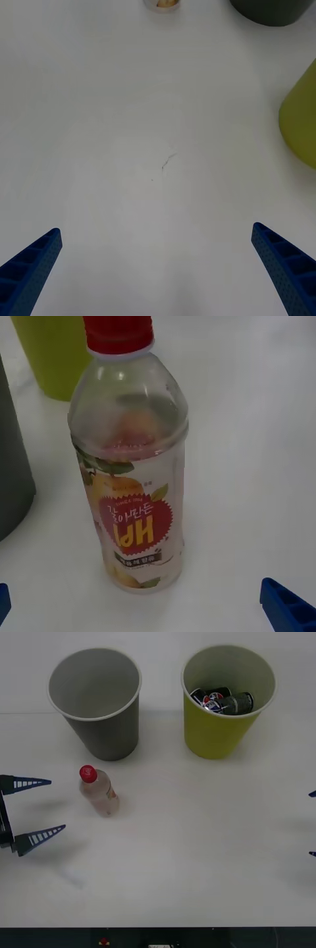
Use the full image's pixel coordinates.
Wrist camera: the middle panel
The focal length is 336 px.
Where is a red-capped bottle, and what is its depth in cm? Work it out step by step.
Location: (129, 444)
Edge pixels: (70, 437), (185, 437)
Size in pixels = 185 - 70 = 115 px
True size ≈ 6.3 cm
Depth = focal length × true size / size in pixels = 336 × 6.3 / 115 = 18.4 cm
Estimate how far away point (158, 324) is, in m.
0.663
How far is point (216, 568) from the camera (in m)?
0.279
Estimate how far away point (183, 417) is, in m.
0.180
